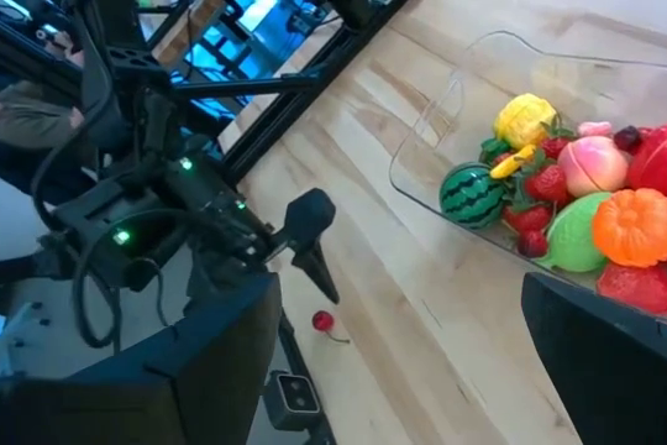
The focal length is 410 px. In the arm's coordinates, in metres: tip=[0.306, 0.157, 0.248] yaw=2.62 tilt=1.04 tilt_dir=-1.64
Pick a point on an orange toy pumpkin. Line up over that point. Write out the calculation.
Orange toy pumpkin: at (639, 226)
Spot straight below the gripper: (603, 393)
Gap right in the picture ≈ 0.056 m
Gap up in the picture ≈ 0.085 m
Picture right, in the arm's axes = (cos(yaw), sin(yaw)) = (cos(2.62), sin(2.62)) = (-0.867, 0.498)
Picture up, in the arm's axes = (-sin(yaw), cos(yaw)) = (-0.498, -0.867)
Move = gap right × picture right + gap up × picture up = 0.056 × (-0.867, 0.498) + 0.085 × (-0.498, -0.867) = (-0.091, -0.046) m
Target = tip + move = (0.306, 0.157) + (-0.091, -0.046) = (0.215, 0.111) m
Distance to move = √((-0.091)² + (-0.046)²) = 0.102 m
Lined up already (within 0.02 m)? 0.102 ≥ 0.02, so no
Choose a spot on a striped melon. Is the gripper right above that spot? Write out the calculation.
Striped melon: at (471, 192)
Spot straight below the gripper: (603, 393)
Gap right in the picture ≈ -0.055 m
Gap up in the picture ≈ 0.163 m
Picture right, in the arm's axes = (cos(yaw), sin(yaw)) = (cos(2.62), sin(2.62)) = (-0.867, 0.498)
Picture up, in the arm's axes = (-sin(yaw), cos(yaw)) = (-0.498, -0.867)
Move = gap right × picture right + gap up × picture up = -0.055 × (-0.867, 0.498) + 0.163 × (-0.498, -0.867) = (-0.033, -0.169) m
Target = tip + move = (0.306, 0.157) + (-0.033, -0.169) = (0.273, -0.012) m
Distance to move = √((-0.033)² + (-0.169)²) = 0.172 m
Lined up (within 0.02 m)? 0.172 ≥ 0.02, so no
